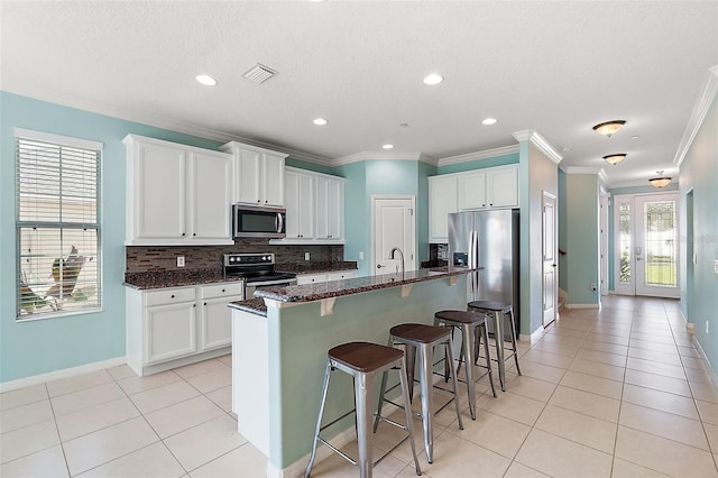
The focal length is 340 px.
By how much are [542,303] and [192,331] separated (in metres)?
4.56

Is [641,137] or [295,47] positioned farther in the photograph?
[641,137]

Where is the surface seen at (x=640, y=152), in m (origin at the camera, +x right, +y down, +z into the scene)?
(4.28, -1.33, 5.18)

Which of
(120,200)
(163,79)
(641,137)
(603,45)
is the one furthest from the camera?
(641,137)

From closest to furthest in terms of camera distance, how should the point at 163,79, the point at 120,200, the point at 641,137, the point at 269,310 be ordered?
1. the point at 269,310
2. the point at 163,79
3. the point at 120,200
4. the point at 641,137

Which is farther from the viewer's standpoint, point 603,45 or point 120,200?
point 120,200

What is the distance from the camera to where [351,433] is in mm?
2223

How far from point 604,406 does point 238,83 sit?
3.94 meters

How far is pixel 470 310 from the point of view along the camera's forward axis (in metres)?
3.31

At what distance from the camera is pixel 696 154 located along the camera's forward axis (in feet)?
12.8

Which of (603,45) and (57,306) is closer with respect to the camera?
(603,45)

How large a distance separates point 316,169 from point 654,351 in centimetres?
507

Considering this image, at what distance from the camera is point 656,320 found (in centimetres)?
540

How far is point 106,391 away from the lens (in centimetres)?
294

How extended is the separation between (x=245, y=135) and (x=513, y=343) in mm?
3894

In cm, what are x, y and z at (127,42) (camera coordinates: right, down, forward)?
(-156, -133, 229)

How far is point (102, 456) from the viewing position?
206 cm

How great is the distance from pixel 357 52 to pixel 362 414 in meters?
2.31

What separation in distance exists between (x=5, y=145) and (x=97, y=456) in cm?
271

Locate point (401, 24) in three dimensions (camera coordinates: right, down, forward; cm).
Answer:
(26, -133, 210)

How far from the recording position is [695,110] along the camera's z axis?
3418mm

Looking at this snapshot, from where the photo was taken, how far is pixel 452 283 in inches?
135

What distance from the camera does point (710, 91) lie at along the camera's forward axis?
116 inches
